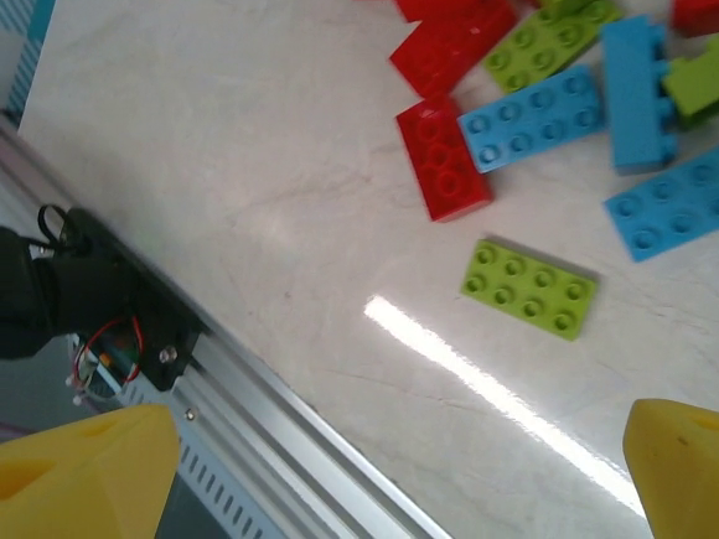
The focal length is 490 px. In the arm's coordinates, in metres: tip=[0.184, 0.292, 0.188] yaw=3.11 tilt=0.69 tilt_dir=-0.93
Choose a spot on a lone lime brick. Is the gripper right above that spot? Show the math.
Lone lime brick: pixel (529, 289)
Going straight down, the gripper lands at: (551, 332)
Gap right in the image ≈ -0.010 m
Gap up in the image ≈ 0.021 m
Image right, in the arm's axes = (cos(yaw), sin(yaw)) = (cos(3.11), sin(3.11)) = (-1.000, 0.032)
Image up, in the arm's axes = (-sin(yaw), cos(yaw)) = (-0.032, -1.000)
Move = gap right × image right + gap up × image up = -0.010 × (-1.000, 0.032) + 0.021 × (-0.032, -1.000) = (0.009, -0.021) m
Target = tip + move = (0.184, 0.292) + (0.009, -0.021) = (0.193, 0.271) m
Length of the move = √(0.009² + (-0.021)²) = 0.023 m
Lined up (within 0.02 m)? 0.023 ≥ 0.02, so no
